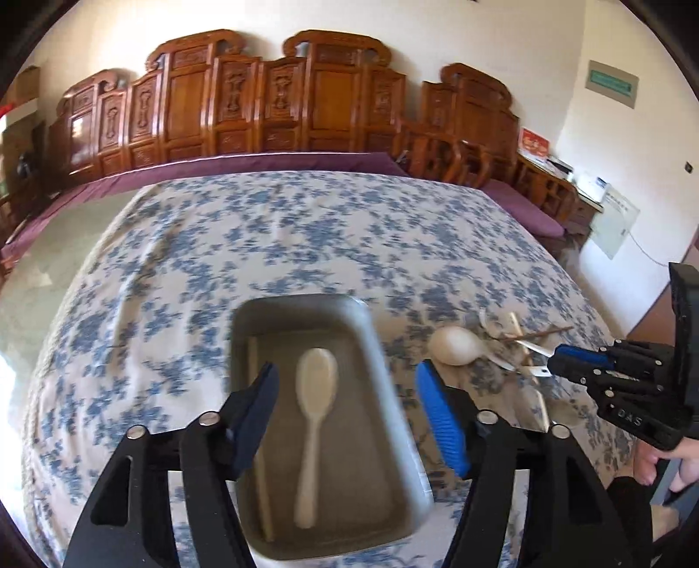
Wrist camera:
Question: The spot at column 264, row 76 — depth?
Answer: It's about 878 millimetres away.

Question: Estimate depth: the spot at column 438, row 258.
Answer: About 422 millimetres.

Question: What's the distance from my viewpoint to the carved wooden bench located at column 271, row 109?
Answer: That's 982 millimetres.

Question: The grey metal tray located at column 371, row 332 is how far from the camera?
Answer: Roughly 231 millimetres from the viewpoint.

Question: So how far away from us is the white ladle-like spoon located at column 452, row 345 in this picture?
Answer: It's roughly 274 millimetres from the lens.

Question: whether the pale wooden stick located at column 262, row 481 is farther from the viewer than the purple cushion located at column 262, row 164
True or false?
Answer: false

